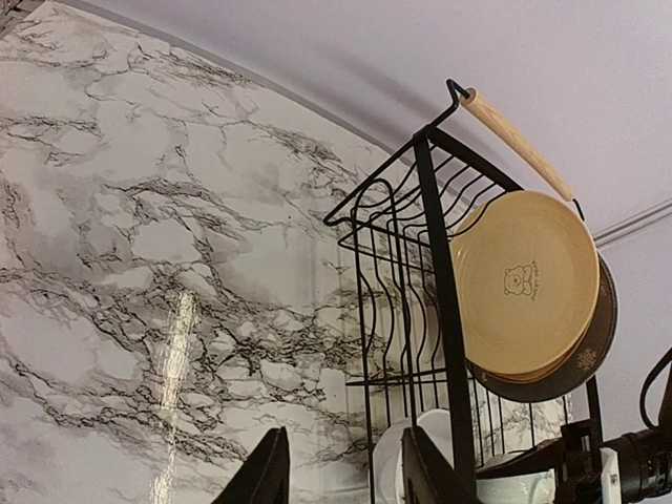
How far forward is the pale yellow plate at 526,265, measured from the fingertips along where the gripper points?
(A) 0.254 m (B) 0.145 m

(A) 0.254 m

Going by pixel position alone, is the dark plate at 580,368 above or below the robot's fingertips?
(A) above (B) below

(A) above

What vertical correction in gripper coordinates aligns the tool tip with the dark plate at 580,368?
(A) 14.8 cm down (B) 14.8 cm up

(A) 14.8 cm down

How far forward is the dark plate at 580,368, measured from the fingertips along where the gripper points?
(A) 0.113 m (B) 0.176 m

(B) 0.176 m

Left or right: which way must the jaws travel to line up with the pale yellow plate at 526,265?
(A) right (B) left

(A) right

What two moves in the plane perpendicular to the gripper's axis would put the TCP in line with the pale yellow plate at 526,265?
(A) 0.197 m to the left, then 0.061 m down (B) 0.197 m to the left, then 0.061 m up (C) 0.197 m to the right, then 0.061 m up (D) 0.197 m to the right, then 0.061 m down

(D) 0.197 m to the right, then 0.061 m down

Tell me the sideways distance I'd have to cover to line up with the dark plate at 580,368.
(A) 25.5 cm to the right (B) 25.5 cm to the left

(A) 25.5 cm to the right

